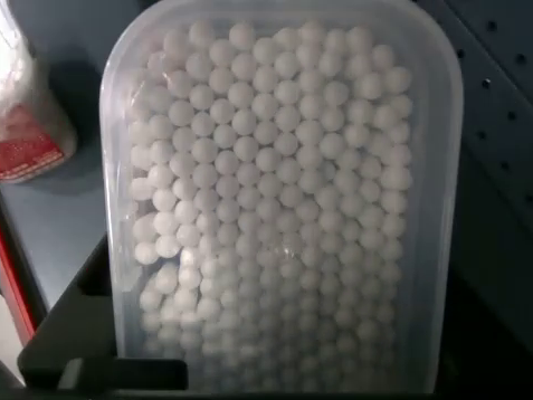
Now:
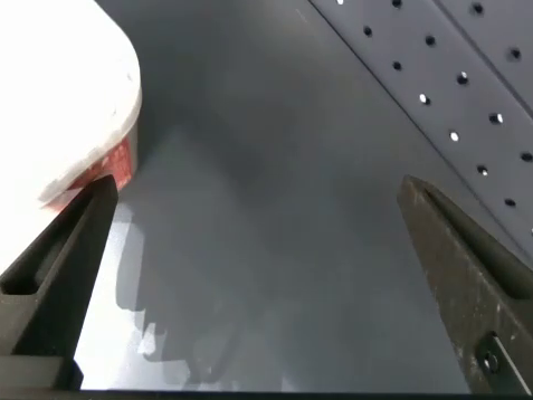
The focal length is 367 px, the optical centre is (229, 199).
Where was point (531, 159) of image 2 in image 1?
out of view
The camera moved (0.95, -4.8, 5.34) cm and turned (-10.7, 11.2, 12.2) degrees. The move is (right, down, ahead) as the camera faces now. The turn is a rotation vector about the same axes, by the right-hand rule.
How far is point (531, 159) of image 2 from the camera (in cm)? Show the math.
In image 1: out of view, so can't triangulate
Depth ~ 17.9 cm
